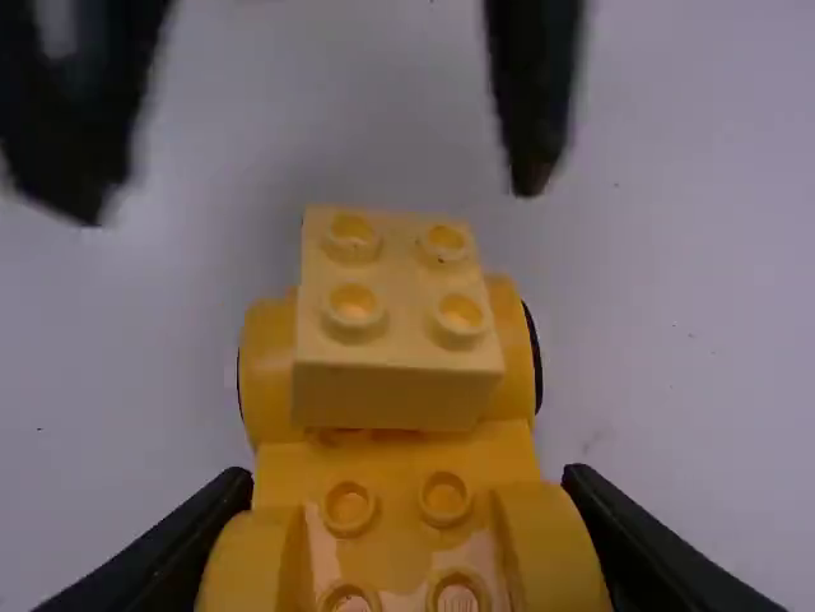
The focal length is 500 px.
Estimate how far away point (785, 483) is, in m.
0.10
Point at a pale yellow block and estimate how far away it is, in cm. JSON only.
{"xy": [389, 313], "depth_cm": 7.8}
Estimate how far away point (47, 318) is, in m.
0.15
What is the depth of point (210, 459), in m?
0.11
